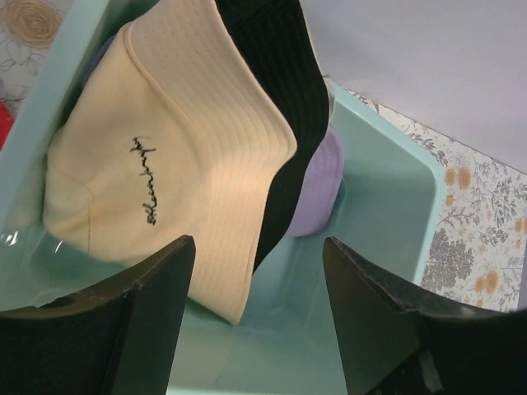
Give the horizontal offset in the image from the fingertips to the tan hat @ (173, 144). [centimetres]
5.7 left
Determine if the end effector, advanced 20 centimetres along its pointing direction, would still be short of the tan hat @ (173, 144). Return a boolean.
False
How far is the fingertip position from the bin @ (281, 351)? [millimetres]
184
